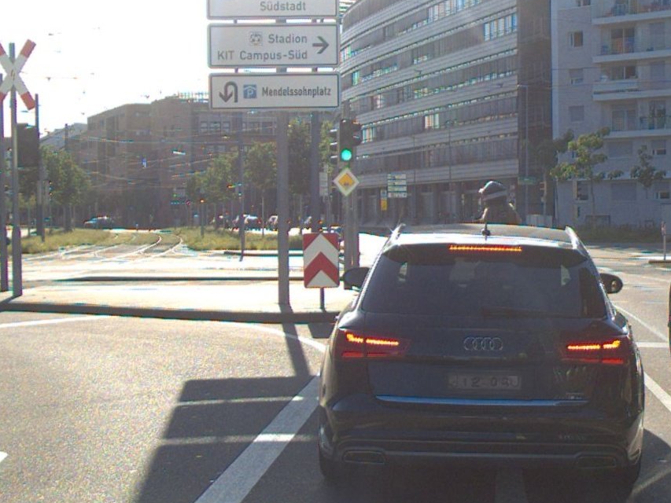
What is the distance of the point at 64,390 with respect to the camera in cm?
1193

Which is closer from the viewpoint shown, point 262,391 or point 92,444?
point 92,444

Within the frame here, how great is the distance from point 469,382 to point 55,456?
10.9ft

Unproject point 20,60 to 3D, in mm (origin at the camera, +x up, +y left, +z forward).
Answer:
(3315, 5659, 24064)

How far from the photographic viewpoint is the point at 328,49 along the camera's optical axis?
63.5 feet

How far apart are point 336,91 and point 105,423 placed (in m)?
10.2

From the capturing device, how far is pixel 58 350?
15.2 m

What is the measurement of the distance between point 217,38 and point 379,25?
2451mm

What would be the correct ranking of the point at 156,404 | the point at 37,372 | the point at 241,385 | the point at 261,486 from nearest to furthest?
1. the point at 261,486
2. the point at 156,404
3. the point at 241,385
4. the point at 37,372

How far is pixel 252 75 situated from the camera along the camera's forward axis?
1953 centimetres

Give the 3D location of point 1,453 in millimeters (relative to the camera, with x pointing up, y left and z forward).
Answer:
(-1280, 2194, 8881)

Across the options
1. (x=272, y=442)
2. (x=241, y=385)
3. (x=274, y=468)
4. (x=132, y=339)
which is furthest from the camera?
(x=132, y=339)

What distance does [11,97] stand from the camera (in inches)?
948

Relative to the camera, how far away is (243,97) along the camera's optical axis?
19564mm

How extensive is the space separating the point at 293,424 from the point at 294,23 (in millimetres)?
11136

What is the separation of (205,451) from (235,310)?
10291 mm

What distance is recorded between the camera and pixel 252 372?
12415mm

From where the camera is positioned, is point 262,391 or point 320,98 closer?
point 262,391

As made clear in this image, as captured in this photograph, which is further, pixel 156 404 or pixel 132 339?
pixel 132 339

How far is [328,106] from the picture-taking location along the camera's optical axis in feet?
63.6

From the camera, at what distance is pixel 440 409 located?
6.43 m

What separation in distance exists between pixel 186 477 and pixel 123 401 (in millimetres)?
3552

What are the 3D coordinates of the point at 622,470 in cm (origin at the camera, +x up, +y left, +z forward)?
(-114, -156, 681)
